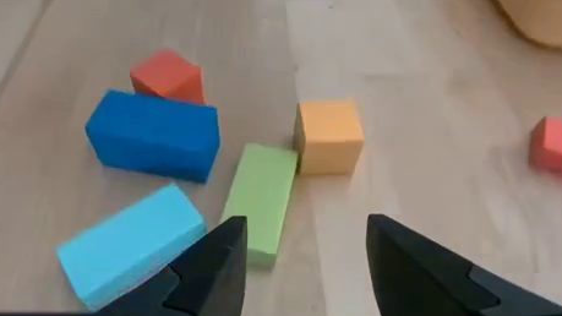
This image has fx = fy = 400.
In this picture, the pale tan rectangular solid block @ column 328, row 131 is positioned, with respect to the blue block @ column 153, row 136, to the right.
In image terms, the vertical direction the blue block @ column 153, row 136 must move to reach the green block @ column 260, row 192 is down.
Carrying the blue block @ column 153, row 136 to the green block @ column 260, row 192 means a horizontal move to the right in the frame.
